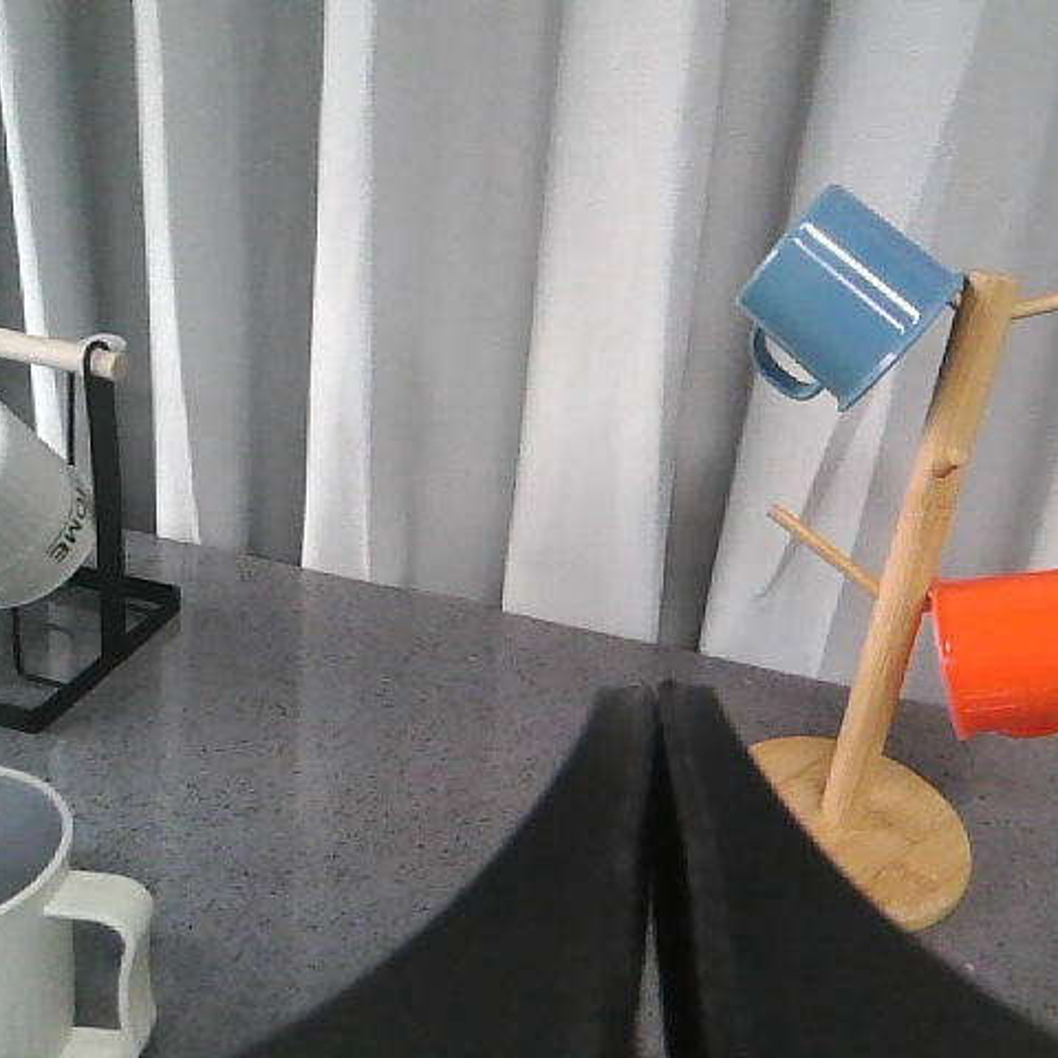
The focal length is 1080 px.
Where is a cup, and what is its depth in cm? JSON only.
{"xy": [843, 292], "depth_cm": 43.0}
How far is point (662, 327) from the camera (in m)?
0.60
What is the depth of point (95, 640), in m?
0.60
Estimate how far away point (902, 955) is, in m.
0.07
